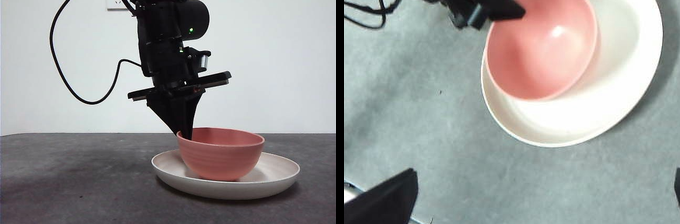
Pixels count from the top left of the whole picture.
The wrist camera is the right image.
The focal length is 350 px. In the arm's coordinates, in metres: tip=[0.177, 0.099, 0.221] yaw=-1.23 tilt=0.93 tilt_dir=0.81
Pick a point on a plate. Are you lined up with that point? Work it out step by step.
Plate: pixel (618, 57)
Where the gripper would land if lowered vertically: (675, 223)
Gap right in the picture ≈ -0.030 m
Gap up in the picture ≈ 0.155 m
Picture right, in the arm's axes = (cos(yaw), sin(yaw)) = (cos(-1.23), sin(-1.23)) = (0.334, -0.942)
Picture up, in the arm's axes = (-sin(yaw), cos(yaw)) = (0.942, 0.334)
Move = gap right × picture right + gap up × picture up = -0.030 × (0.334, -0.942) + 0.155 × (0.942, 0.334) = (0.136, 0.080) m
New position = tip + move = (0.177, 0.099) + (0.136, 0.080) = (0.313, 0.179) m
Length of the move = √(0.136² + 0.080²) = 0.158 m
Lined up (within 0.02 m)? 0.158 ≥ 0.02, so no
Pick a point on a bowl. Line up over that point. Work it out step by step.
Bowl: pixel (541, 41)
Where the gripper would land if lowered vertically: (675, 223)
Gap right in the picture ≈ -0.111 m
Gap up in the picture ≈ 0.192 m
Picture right, in the arm's axes = (cos(yaw), sin(yaw)) = (cos(-1.23), sin(-1.23)) = (0.334, -0.942)
Picture up, in the arm's axes = (-sin(yaw), cos(yaw)) = (0.942, 0.334)
Move = gap right × picture right + gap up × picture up = -0.111 × (0.334, -0.942) + 0.192 × (0.942, 0.334) = (0.144, 0.169) m
New position = tip + move = (0.177, 0.099) + (0.144, 0.169) = (0.321, 0.268) m
Length of the move = √(0.144² + 0.169²) = 0.222 m
Lined up before the move (within 0.02 m)? 0.222 ≥ 0.02, so no
